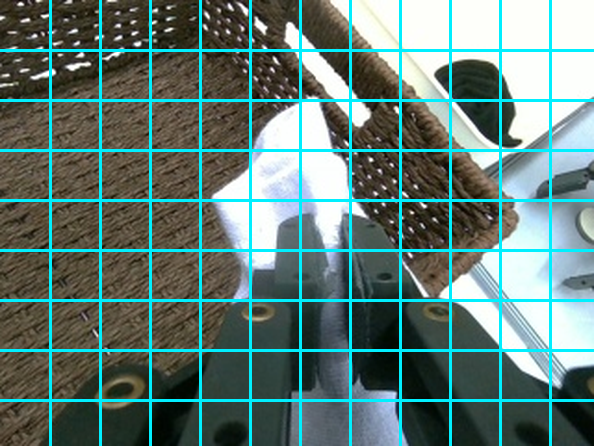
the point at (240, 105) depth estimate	32 centimetres
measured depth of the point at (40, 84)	27 centimetres
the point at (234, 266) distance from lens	27 centimetres
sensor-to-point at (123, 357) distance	23 centimetres
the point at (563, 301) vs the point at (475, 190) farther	the point at (563, 301)
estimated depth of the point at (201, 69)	32 centimetres
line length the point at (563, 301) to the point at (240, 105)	31 centimetres
